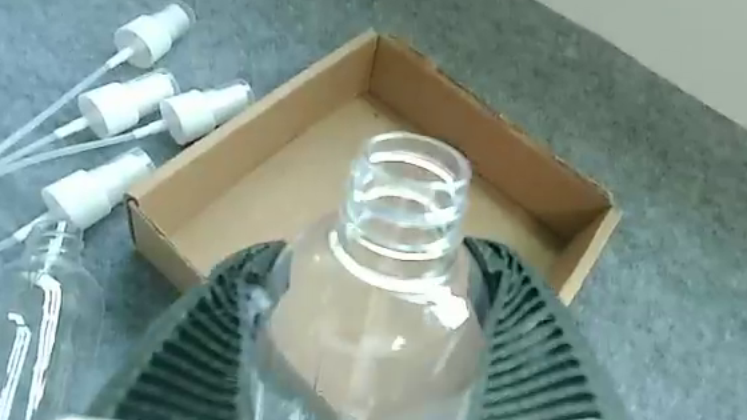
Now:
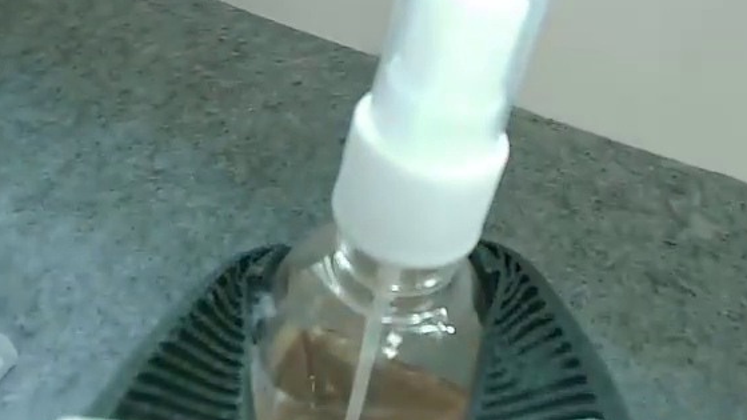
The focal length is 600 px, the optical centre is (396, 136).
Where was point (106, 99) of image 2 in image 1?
out of view
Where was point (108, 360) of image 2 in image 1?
[239, 38]
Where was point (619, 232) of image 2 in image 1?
[523, 47]
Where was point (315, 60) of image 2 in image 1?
out of view
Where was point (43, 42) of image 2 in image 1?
out of view
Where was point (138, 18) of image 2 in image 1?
out of view
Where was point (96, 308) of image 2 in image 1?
[229, 14]
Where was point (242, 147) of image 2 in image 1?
out of view
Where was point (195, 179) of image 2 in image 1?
out of view
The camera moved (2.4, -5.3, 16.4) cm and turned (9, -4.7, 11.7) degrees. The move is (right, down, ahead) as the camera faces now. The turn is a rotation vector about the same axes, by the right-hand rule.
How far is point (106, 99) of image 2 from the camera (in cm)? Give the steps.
In image 1: out of view, so can't triangulate
Depth by eye ≈ 27.3 cm
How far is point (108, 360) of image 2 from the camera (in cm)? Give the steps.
In image 1: (239, 38)
Lens distortion: small
Without the rotation = (239, 38) rotated by (-9, 4.7, -11.7) degrees = (285, 161)
Shift in y = 161 − 360 = -199 px
Pixels from centre = 161 − 136 = 25 px
Depth = (focal length × move down − pixels from centre × move ahead) ÷ shift = (600 × (-5.3) − 25 × 16.4) ÷ (-199) = (-3180 − 410) ÷ (-199) = -3590 ÷ (-199) = 18.0 cm
